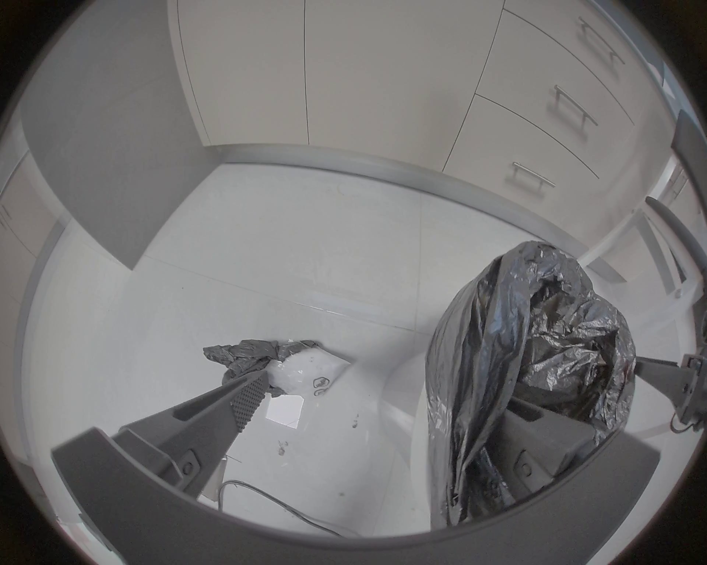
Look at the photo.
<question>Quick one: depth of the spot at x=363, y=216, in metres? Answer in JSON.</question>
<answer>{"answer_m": 0.488}</answer>
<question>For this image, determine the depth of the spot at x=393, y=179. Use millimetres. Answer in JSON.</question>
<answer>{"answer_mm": 561}</answer>
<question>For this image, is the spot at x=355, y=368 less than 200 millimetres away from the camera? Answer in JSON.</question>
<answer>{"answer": false}</answer>
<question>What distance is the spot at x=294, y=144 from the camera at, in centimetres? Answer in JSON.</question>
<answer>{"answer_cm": 50.7}</answer>
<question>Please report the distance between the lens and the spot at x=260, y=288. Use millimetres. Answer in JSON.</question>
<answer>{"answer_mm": 371}</answer>
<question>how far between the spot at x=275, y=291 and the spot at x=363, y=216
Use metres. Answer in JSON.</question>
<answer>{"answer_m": 0.292}</answer>
